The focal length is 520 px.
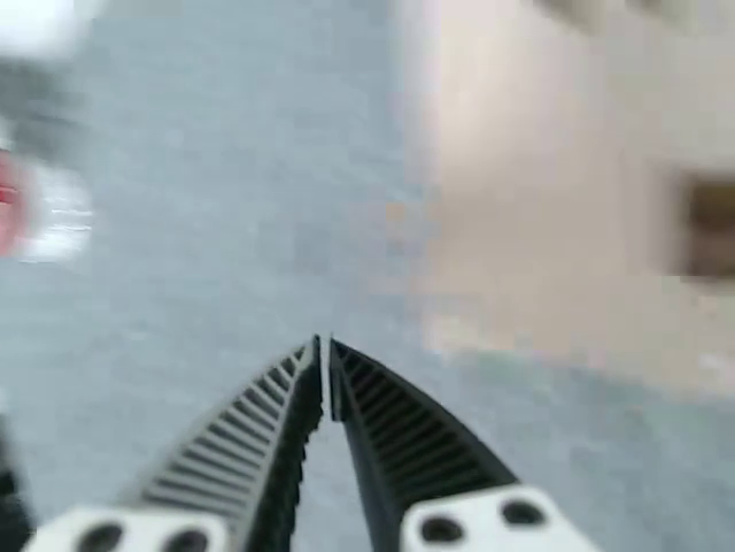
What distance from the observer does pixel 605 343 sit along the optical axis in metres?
0.162

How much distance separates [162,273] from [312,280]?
0.067 metres

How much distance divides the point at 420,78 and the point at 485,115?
0.025 m

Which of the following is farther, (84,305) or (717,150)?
(84,305)

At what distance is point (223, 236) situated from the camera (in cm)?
20.5

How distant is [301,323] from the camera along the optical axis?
0.650 ft

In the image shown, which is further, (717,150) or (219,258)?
(219,258)

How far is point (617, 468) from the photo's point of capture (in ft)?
0.541

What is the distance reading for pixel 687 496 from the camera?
15.8cm

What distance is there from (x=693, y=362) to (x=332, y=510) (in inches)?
5.26

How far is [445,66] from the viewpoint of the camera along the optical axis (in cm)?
17.2

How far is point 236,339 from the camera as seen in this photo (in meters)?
0.208

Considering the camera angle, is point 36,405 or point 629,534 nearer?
point 629,534

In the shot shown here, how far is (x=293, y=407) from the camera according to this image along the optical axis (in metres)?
0.102

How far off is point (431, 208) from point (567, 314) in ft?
0.181

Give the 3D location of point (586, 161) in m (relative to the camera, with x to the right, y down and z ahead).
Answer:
(0.070, -0.033, 0.161)

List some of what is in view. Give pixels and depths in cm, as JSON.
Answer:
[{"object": "basket", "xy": [551, 174], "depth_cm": 16.4}]

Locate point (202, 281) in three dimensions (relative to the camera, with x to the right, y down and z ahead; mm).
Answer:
(-62, 4, 210)
